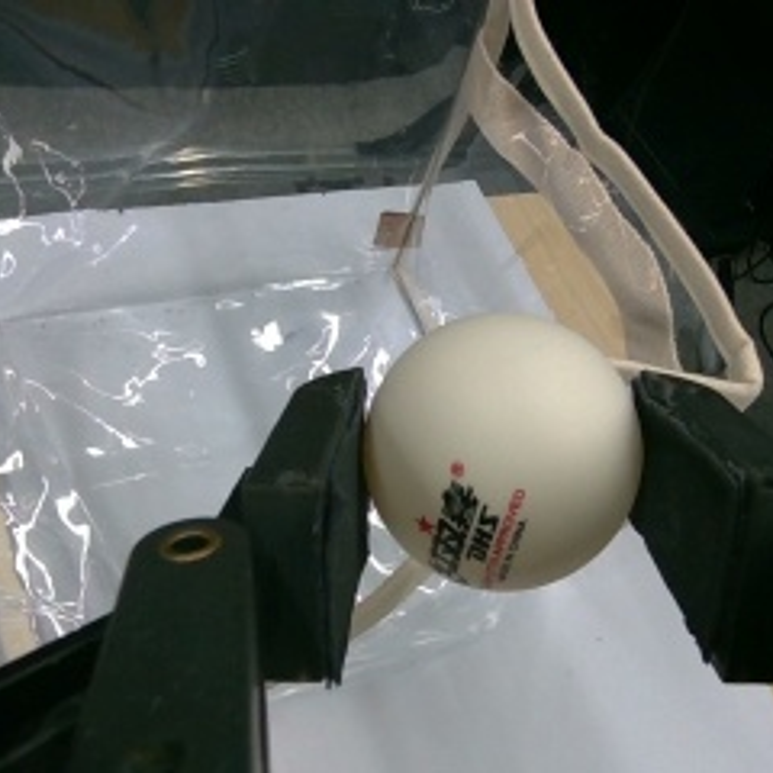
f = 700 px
**Does the left side of the frame lie nearer to the bag at (162,204) than the right side does?**
yes

**After a quarter turn to the right, which edge would the white ball be closer to, the top or bottom?**
bottom

**Is the bag at (162,204) less or more of a hazard to an arm working on the left side of the view than to one on the right?**
more

